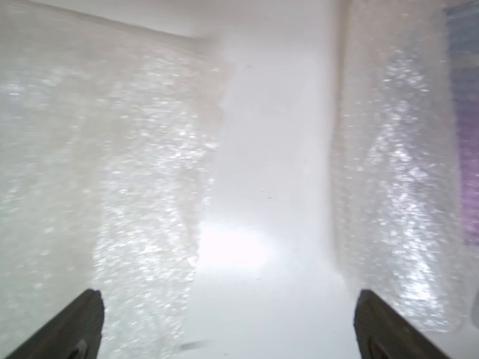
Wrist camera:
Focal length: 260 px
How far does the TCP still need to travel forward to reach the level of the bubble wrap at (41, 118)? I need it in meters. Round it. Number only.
0.12
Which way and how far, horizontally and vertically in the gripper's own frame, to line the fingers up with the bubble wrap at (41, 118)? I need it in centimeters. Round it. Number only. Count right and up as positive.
[-14, 3]
